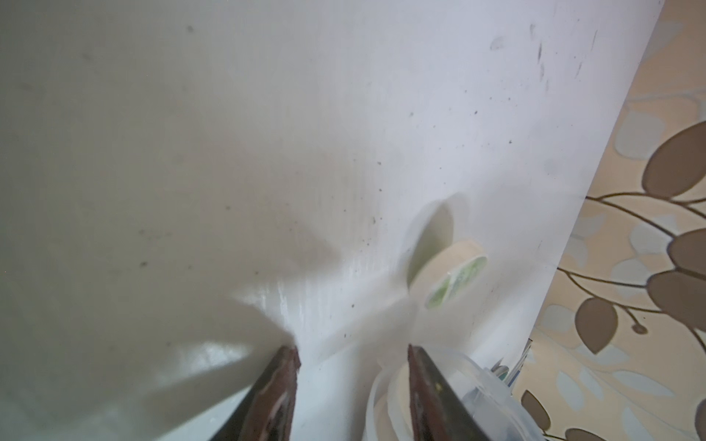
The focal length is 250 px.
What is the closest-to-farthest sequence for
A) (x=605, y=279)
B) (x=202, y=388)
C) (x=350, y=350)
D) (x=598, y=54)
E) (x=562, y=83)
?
(x=202, y=388)
(x=350, y=350)
(x=562, y=83)
(x=598, y=54)
(x=605, y=279)

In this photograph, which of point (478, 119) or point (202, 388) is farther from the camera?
point (478, 119)

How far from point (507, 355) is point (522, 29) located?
438mm

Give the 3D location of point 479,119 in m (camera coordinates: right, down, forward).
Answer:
(0.064, -0.047, 0.123)

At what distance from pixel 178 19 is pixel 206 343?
7.6 cm

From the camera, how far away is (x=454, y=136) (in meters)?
0.11

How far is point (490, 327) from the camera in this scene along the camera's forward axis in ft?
0.91

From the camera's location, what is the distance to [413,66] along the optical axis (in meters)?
0.09

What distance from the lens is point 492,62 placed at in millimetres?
114

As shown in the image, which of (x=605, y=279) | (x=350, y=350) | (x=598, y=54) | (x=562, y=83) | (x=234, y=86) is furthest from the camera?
(x=605, y=279)

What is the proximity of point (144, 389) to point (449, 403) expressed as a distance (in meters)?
0.08

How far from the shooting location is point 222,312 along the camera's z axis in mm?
73

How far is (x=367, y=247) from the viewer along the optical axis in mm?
102

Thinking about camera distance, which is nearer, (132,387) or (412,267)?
(132,387)

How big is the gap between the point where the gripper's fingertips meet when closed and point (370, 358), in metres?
0.04

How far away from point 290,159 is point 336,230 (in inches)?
1.19

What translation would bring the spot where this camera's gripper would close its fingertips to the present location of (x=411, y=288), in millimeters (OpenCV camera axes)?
(32, -15, 38)

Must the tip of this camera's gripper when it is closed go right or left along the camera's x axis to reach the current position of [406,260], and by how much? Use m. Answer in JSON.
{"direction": "right", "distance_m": 0.027}

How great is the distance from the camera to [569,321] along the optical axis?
19.72 inches

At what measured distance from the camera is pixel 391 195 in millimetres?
101

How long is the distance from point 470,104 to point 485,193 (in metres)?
0.06

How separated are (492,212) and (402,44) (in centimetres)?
13.2

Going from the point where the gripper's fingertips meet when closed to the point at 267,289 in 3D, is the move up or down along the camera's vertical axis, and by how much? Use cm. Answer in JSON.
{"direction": "up", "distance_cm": 2.9}

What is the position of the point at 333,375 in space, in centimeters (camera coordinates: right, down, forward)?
(-0.9, 7.0, 11.8)

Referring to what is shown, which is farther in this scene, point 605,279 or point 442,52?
point 605,279

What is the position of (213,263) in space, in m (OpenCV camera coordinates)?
(-0.037, 0.011, 0.067)

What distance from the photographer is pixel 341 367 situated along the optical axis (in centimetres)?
12.0
